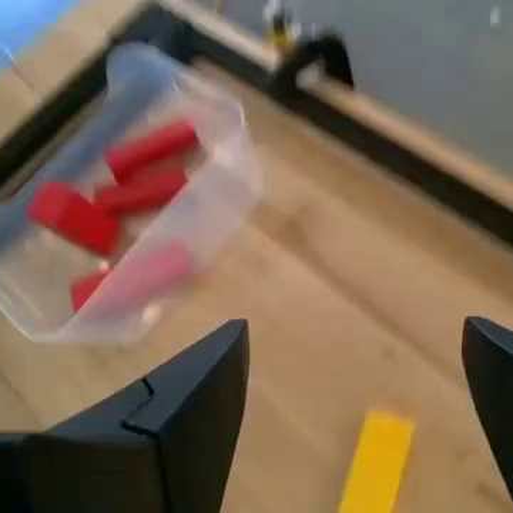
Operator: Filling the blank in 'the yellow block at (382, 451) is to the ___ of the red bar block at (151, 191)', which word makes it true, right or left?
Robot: right
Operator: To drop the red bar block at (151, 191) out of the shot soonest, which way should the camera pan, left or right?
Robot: right
